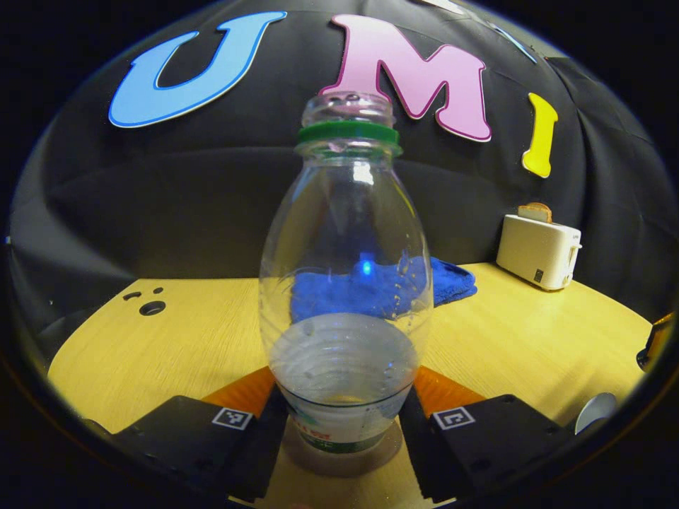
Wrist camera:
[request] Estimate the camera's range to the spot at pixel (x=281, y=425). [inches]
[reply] 2.7in
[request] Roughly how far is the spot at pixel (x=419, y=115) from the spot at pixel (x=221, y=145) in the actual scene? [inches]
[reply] 14.2in
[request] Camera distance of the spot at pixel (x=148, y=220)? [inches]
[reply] 12.5in
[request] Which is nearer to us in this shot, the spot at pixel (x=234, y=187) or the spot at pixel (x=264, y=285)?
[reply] the spot at pixel (x=264, y=285)
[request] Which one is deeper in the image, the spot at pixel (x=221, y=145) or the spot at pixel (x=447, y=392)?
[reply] the spot at pixel (x=221, y=145)
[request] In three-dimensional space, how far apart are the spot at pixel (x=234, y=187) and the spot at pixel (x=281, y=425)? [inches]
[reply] 15.0in
